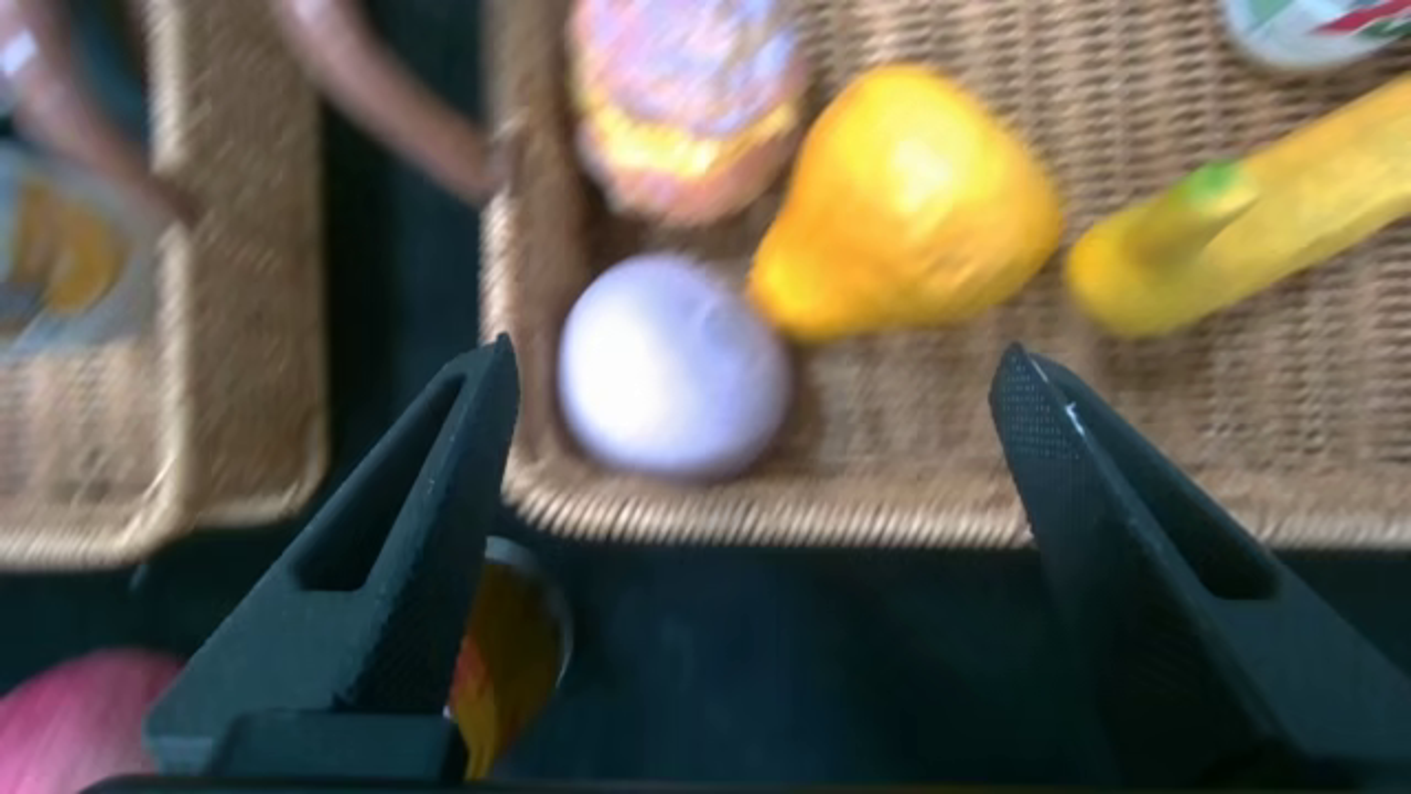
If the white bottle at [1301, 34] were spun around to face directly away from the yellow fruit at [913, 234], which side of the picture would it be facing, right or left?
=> Right
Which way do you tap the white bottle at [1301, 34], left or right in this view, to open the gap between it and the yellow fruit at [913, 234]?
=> Right
